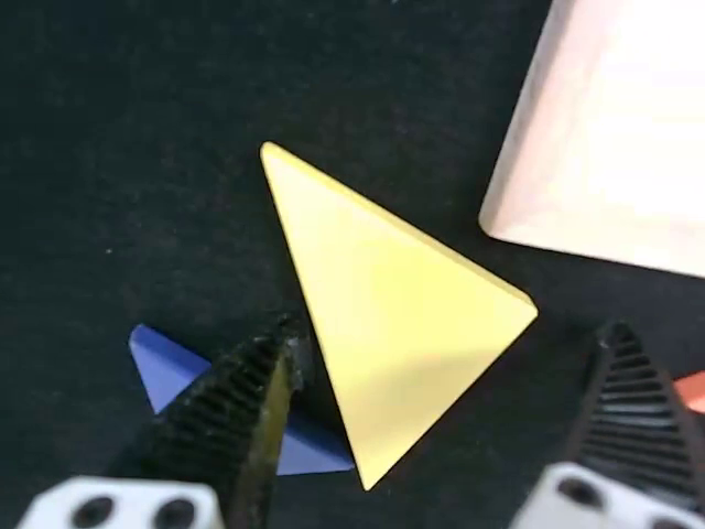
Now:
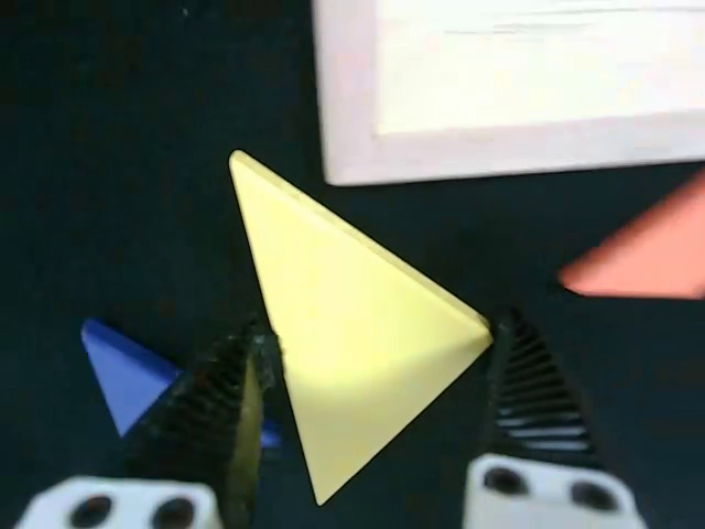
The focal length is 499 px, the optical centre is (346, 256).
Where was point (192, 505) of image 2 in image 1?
on the gripper
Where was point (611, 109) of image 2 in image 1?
out of view
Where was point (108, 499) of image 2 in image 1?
on the gripper
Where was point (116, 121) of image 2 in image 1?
[267, 100]
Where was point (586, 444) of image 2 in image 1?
on the gripper
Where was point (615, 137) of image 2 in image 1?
out of view
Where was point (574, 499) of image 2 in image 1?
on the gripper
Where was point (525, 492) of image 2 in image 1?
on the gripper
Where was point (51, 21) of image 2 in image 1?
out of view
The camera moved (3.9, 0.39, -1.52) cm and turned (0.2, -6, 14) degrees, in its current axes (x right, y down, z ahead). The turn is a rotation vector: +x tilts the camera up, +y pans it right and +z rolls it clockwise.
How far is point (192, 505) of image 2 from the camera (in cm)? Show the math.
Same point in image 1: it moves with the camera, so can't triangulate
Estimated depth ≈ 7.2 cm
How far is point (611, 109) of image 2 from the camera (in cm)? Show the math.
Same point in image 1: out of view, so can't triangulate
Estimated depth ≈ 11.9 cm
